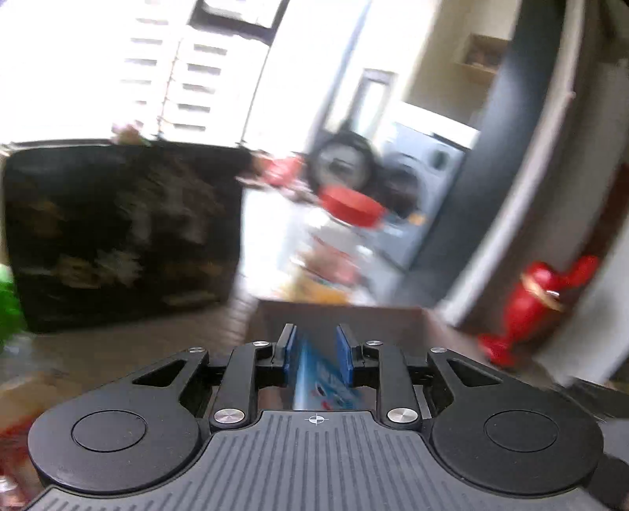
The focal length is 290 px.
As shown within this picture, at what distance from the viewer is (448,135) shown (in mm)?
1438

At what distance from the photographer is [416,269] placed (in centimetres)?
165.4

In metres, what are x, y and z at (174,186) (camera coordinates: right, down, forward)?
(-0.113, -0.059, 0.213)

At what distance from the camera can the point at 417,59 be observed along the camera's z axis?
1542 mm

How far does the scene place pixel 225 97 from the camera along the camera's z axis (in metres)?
1.946

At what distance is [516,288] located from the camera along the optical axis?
1337 mm

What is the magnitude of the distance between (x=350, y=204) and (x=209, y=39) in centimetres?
216.4

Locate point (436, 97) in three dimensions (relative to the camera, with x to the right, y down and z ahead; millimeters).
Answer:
(778, -1042, 1563)

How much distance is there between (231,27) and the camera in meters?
1.546

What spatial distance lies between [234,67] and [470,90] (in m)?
1.757

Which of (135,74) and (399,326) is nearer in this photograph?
(399,326)

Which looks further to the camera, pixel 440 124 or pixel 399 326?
pixel 440 124

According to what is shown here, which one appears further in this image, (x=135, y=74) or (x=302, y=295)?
(x=135, y=74)

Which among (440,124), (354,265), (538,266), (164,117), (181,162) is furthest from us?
(164,117)

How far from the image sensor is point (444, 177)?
4.752 feet

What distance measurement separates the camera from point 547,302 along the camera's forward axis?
38.11 inches

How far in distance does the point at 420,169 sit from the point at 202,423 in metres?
1.743

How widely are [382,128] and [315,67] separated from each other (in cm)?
84.6

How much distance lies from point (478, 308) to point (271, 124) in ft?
6.770

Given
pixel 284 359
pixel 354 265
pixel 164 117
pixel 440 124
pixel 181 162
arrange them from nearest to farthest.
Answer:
pixel 284 359
pixel 181 162
pixel 354 265
pixel 440 124
pixel 164 117

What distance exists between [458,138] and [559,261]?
873 millimetres

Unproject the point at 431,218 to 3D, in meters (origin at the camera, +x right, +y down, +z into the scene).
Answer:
(0.651, -0.233, 1.549)

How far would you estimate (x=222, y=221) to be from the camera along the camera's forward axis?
0.253m
